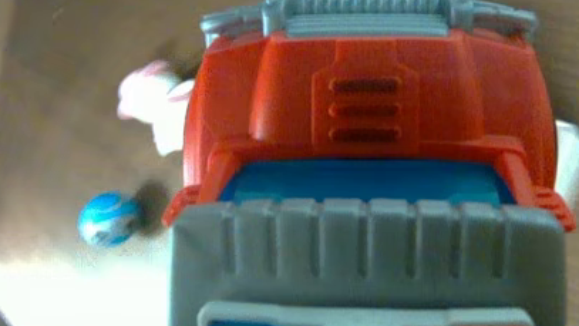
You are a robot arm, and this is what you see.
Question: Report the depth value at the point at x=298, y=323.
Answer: Roughly 57 mm from the viewpoint.

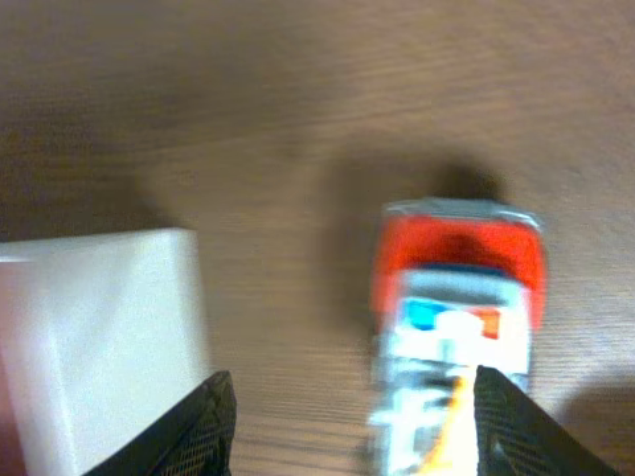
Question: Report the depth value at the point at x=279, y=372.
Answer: Roughly 229 mm from the viewpoint.

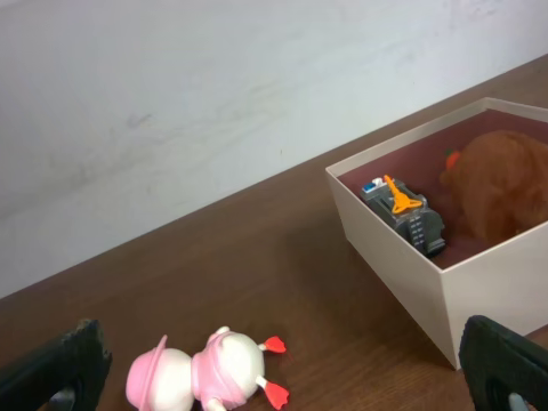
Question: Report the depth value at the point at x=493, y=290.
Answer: Roughly 222 mm from the viewpoint.

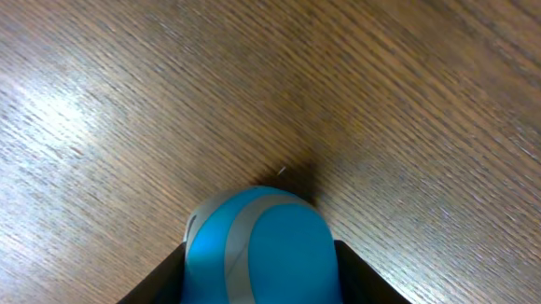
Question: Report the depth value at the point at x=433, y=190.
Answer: Roughly 105 mm from the viewpoint.

